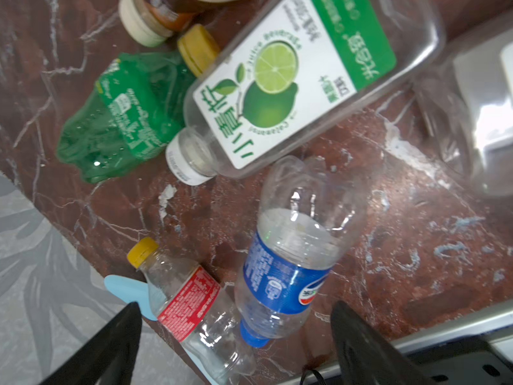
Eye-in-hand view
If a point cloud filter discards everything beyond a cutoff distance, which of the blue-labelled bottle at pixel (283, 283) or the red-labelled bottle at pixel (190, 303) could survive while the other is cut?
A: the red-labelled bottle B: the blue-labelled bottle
B
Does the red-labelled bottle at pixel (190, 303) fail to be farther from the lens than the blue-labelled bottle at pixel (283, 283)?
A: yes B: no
B
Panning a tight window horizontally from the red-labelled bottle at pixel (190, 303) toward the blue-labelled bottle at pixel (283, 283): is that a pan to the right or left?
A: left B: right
B
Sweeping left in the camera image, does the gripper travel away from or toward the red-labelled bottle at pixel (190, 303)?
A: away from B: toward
B
